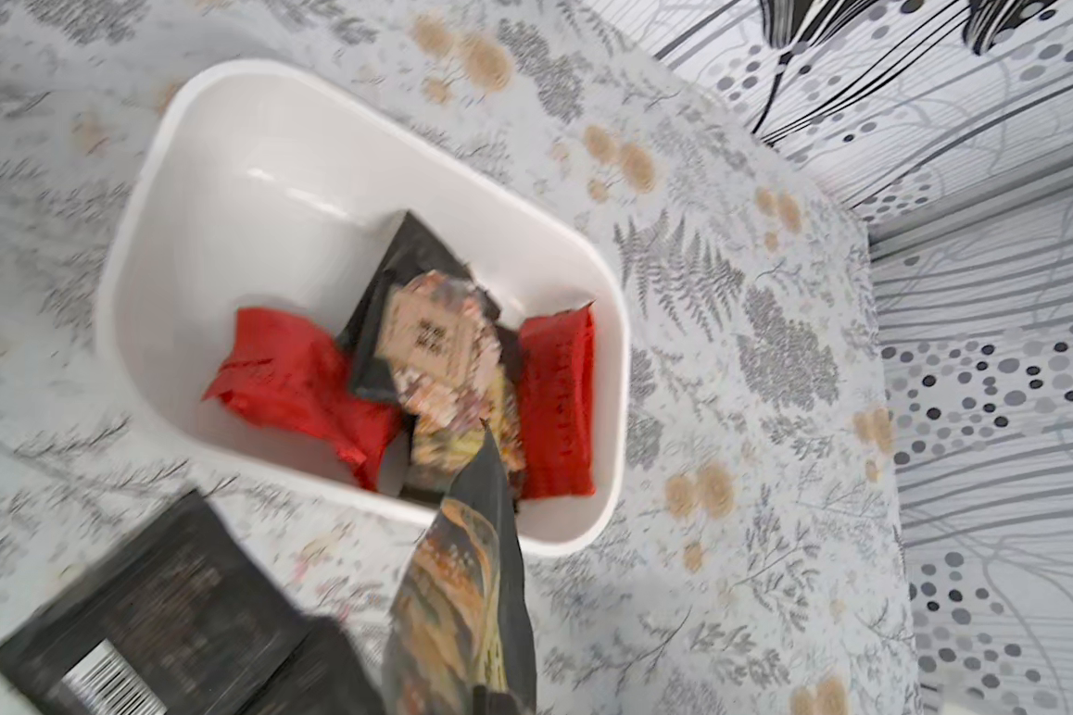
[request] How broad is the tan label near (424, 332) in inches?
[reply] The physical width of the tan label near (424, 332) comes out to 1.9 inches.
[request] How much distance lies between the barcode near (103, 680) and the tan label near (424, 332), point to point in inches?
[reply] The 3D distance between the barcode near (103, 680) and the tan label near (424, 332) comes to 7.3 inches.
